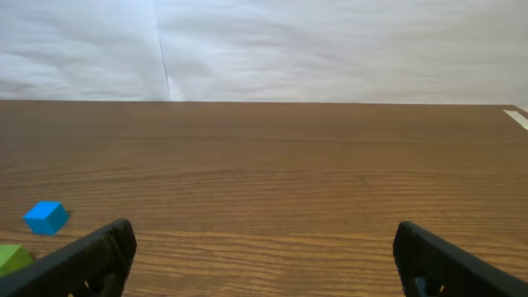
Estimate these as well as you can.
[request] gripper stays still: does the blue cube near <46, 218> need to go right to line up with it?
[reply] Yes
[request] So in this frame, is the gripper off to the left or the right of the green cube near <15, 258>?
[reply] Right
